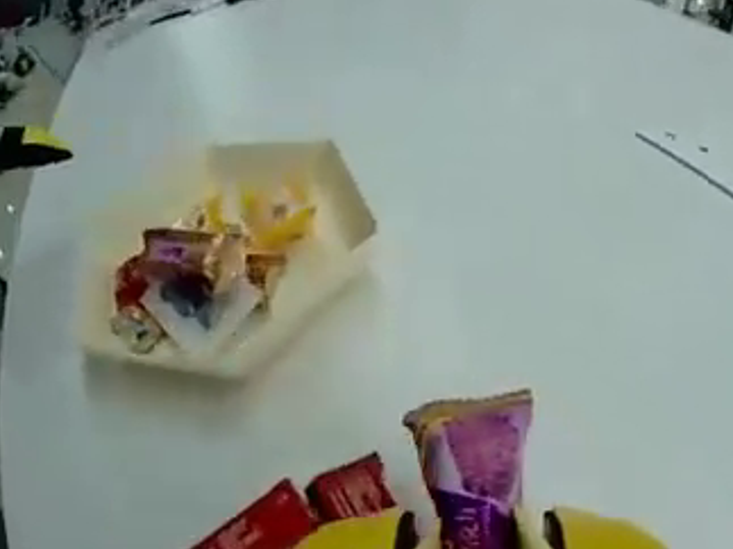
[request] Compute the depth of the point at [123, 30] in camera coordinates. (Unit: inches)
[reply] 42.0 in
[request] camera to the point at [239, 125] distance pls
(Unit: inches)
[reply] 18.5 in
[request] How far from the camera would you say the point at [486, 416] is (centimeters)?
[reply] 13.5 cm
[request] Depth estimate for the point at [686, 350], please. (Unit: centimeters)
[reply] 21.7 cm
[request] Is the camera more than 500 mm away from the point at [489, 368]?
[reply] No
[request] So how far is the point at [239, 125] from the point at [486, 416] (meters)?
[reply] 0.425 m
